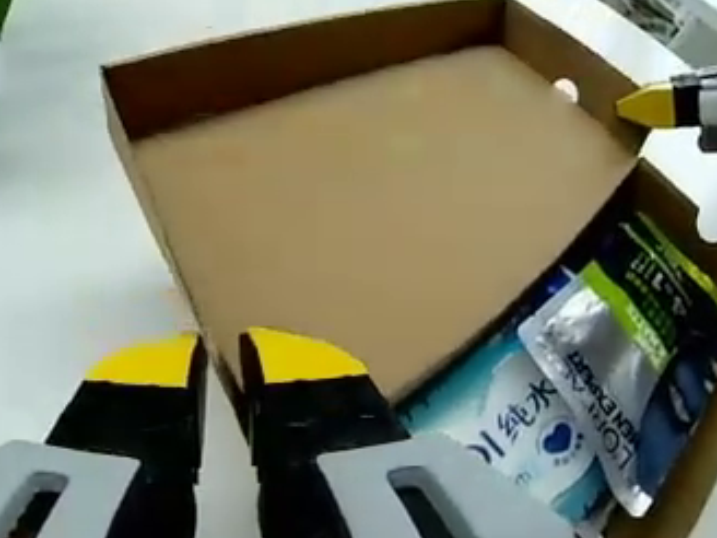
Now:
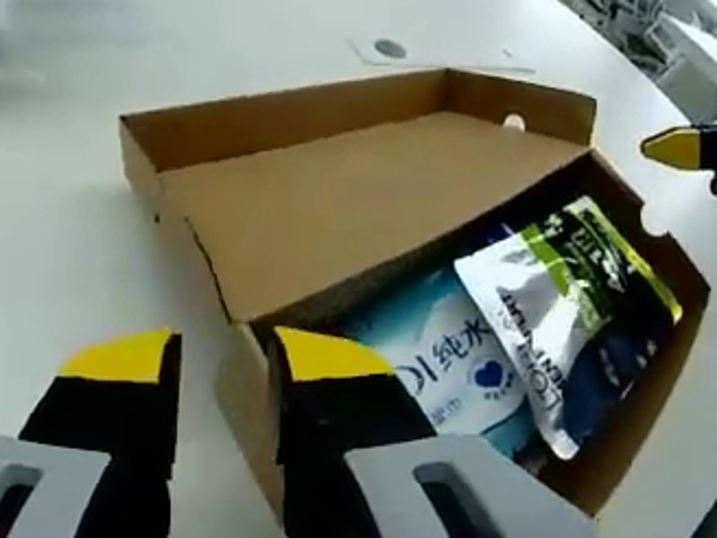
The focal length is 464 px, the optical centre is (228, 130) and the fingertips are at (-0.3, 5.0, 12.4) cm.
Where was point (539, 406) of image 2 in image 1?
[611, 466]
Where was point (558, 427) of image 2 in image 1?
[632, 484]
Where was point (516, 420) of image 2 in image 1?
[586, 483]
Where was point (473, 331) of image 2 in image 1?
[538, 394]
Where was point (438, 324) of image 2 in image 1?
[501, 392]
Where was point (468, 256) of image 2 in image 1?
[531, 316]
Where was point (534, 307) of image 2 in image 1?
[602, 359]
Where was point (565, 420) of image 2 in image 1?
[638, 475]
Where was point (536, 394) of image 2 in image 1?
[608, 453]
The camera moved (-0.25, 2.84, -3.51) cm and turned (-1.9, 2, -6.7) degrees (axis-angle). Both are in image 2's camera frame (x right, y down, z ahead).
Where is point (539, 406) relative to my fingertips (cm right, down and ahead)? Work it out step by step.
Match in image 1: (611, 466)
Lens distortion: too large to triangulate
Depth by eye ≈ 14.4 cm
Right of the camera ≈ 13.9 cm
Down from the camera ≈ 12.3 cm
Offset = (right, down, depth) − fingertips = (13.9, 12.3, 14.4) − (-0.3, 5.0, 12.4) = (14.2, 7.3, 2.0) cm
Between the fingers? no
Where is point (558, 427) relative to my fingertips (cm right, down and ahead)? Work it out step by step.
Match in image 1: (632, 484)
Lens distortion: too large to triangulate
Depth by eye ≈ 13.5 cm
Right of the camera ≈ 14.8 cm
Down from the camera ≈ 13.4 cm
Offset = (right, down, depth) − fingertips = (14.8, 13.4, 13.5) − (-0.3, 5.0, 12.4) = (15.1, 8.4, 1.1) cm
Between the fingers? no
